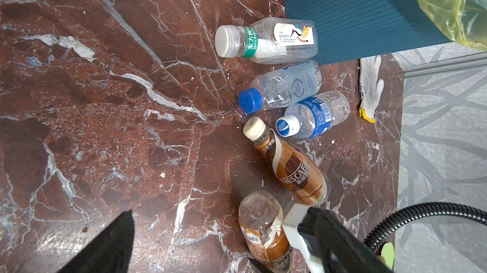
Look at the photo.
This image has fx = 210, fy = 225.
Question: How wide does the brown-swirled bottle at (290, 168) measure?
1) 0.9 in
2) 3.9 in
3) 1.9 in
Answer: 3

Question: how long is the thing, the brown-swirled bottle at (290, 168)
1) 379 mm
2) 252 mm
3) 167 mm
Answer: 3

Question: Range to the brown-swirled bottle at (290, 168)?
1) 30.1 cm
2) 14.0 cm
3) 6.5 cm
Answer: 1

